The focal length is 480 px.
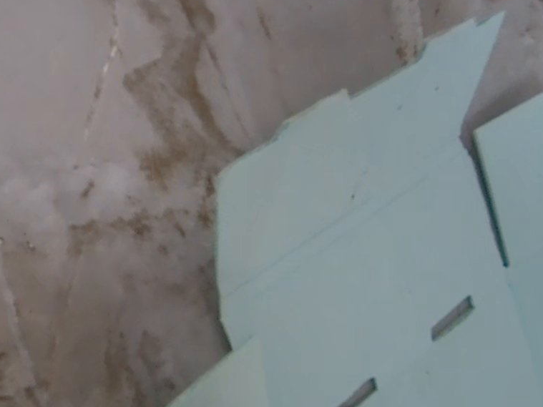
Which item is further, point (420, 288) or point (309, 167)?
point (420, 288)

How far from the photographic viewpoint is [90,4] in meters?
0.11

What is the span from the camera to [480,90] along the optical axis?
0.18 meters

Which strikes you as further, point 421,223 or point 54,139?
point 421,223

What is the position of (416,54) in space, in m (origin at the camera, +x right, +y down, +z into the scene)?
(0.040, -0.042, 0.169)

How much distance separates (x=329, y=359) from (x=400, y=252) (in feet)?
0.12

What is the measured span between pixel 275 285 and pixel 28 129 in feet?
0.24

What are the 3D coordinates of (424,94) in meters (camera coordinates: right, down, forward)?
(0.043, -0.031, 0.169)

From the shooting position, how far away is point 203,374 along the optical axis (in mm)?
122

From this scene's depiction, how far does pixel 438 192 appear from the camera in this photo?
171mm

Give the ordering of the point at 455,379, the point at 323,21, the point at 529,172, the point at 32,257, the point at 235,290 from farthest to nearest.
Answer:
the point at 529,172 > the point at 455,379 > the point at 323,21 > the point at 235,290 > the point at 32,257

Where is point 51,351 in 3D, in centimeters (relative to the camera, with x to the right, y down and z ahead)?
(-4.9, 3.2, 9.9)

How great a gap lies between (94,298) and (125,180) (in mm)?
27

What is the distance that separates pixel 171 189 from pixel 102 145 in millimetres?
20

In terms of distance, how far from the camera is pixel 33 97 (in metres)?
0.10

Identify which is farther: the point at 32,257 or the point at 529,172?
the point at 529,172

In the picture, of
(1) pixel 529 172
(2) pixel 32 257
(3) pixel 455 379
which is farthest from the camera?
(1) pixel 529 172

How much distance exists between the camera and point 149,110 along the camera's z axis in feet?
0.38

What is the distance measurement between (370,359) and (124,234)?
0.08m

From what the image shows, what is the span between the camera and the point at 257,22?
0.445 ft

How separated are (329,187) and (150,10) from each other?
0.07 meters

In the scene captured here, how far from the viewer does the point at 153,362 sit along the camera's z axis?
0.374 ft

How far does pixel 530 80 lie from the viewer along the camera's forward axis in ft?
0.65
